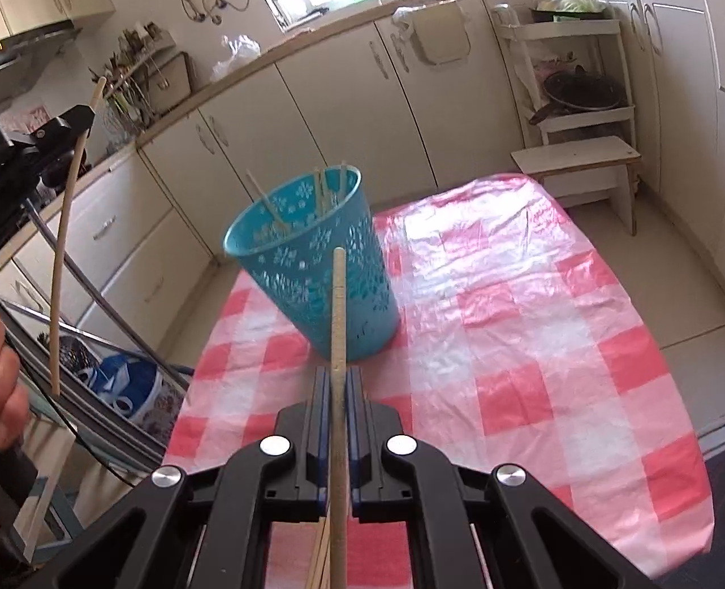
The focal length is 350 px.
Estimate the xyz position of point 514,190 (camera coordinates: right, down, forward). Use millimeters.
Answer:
(219, -147, 448)

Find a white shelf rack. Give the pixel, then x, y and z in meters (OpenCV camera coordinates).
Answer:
(579,79), at (0.716, -0.683, 0.795)

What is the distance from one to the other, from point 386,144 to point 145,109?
1.376 m

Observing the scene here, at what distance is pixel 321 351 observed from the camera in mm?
361

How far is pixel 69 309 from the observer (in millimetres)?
865

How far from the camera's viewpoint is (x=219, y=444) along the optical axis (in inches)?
12.60

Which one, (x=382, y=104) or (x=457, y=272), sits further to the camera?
(x=382, y=104)

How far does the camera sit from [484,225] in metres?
0.425

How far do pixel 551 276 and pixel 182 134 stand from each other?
143.3 centimetres

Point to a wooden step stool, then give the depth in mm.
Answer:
(579, 158), 768 mm

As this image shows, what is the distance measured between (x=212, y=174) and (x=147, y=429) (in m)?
1.065

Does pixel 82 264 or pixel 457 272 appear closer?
pixel 457 272

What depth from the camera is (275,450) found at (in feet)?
0.251

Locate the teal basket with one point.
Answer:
(325,277)

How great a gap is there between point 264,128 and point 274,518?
1.349 m

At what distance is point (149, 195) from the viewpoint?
1291 millimetres

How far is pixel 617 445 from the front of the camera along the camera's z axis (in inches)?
7.18

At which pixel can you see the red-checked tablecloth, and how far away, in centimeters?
(506,356), 28.5 centimeters

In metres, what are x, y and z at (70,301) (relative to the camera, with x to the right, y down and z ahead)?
(-0.984, 0.024, 0.875)

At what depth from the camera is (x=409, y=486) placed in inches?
2.82

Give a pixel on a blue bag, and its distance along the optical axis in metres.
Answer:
(127, 384), 0.677 metres

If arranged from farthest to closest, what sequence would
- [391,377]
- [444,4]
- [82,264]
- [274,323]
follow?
[82,264], [444,4], [274,323], [391,377]
